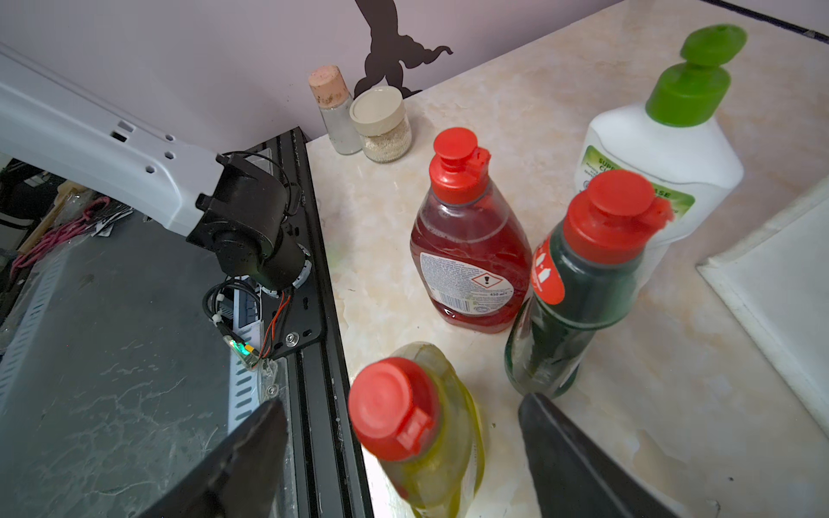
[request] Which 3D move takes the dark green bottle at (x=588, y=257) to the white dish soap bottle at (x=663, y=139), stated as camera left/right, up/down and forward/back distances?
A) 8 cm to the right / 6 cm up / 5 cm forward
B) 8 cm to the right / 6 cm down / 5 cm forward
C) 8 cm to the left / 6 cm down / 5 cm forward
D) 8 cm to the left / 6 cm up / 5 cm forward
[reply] A
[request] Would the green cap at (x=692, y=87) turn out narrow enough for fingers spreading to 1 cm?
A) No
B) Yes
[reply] A
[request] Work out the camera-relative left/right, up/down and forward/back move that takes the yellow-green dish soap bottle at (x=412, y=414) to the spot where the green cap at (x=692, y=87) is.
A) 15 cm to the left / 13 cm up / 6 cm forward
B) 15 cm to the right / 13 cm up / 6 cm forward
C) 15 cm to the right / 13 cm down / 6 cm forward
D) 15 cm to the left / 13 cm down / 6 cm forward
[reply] B
